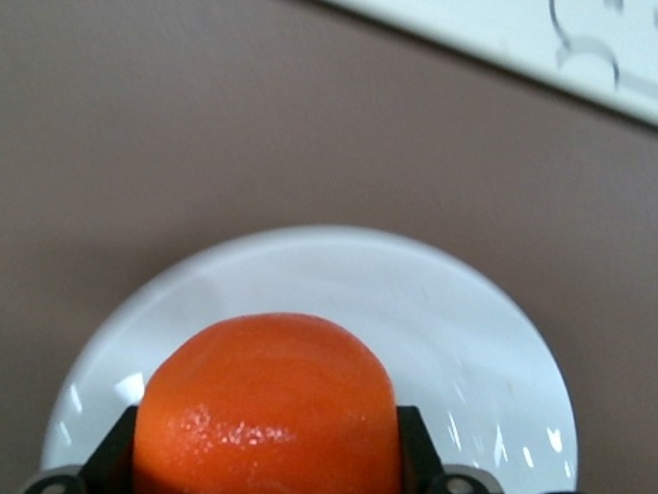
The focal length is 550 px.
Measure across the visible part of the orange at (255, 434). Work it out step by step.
Physical span ≈ 6.5 cm
Edges: (136, 434), (397, 434)
Span in the image = 397 - 136 = 261 px
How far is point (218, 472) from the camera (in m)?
0.12
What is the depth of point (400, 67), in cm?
23.6
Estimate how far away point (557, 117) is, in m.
0.25
